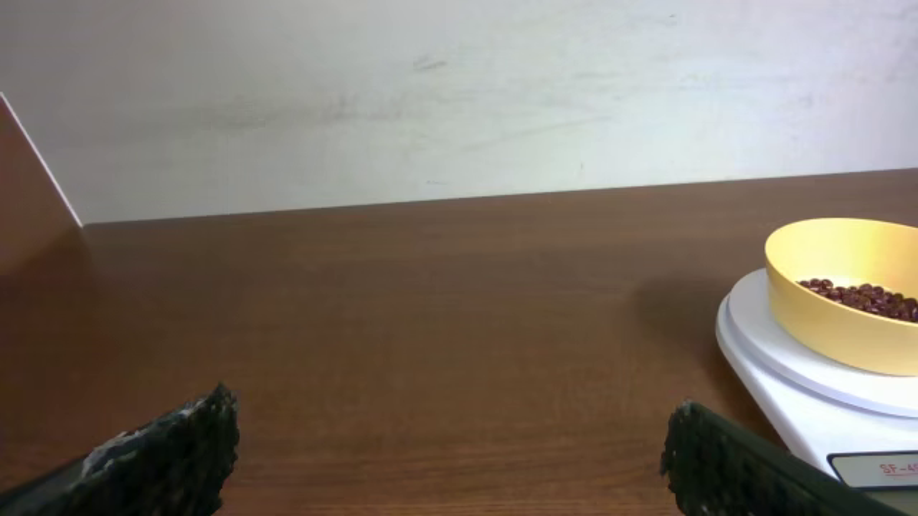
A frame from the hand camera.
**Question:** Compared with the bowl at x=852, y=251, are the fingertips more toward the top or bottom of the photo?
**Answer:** Bottom

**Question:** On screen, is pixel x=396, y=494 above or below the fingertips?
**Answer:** Below

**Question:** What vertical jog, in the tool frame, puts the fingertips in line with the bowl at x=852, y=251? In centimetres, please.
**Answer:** Down: 6.4 cm

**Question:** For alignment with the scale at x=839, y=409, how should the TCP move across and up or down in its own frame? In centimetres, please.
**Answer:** Right: 21.4 cm / down: 11.8 cm

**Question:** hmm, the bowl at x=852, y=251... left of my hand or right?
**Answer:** Right

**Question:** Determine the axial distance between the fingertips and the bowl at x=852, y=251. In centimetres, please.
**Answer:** 22.1 cm

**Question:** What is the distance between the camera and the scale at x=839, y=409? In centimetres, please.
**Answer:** 25.9 cm

